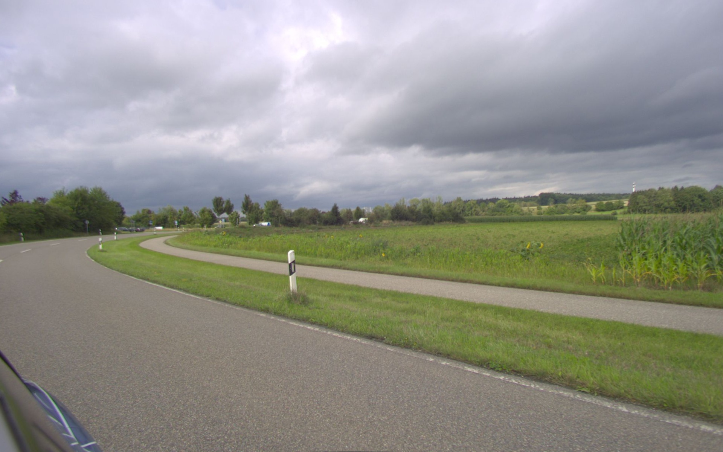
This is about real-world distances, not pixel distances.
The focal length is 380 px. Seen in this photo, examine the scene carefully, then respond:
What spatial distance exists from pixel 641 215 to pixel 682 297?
267 inches

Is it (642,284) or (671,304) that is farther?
(642,284)

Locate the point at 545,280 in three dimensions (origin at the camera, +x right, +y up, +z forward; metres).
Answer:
(5.28, -1.52, 10.50)

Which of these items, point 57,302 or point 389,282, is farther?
point 389,282

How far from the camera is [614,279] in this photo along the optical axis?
983cm

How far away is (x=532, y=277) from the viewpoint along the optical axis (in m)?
10.8

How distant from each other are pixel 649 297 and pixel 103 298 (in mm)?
12372

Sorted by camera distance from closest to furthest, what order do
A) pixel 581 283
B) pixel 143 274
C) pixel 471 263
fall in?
pixel 581 283
pixel 471 263
pixel 143 274

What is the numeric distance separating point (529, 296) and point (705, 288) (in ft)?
12.1

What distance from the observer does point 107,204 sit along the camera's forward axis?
75805 mm

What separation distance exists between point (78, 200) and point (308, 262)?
71834 millimetres

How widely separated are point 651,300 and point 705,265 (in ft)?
5.70

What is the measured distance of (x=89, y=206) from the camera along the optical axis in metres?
71.4

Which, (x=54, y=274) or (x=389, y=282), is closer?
(x=389, y=282)

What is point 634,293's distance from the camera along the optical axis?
27.7ft

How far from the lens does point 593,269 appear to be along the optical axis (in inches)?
429

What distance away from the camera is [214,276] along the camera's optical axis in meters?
13.3

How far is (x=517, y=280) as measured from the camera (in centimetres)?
1099

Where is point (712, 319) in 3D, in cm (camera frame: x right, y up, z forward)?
(611, -158, 644)

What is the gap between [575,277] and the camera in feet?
34.3

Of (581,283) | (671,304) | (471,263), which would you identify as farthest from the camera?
(471,263)

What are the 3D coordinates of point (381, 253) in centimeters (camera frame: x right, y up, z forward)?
(107, -117, 1576)

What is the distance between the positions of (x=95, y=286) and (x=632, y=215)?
1786 cm
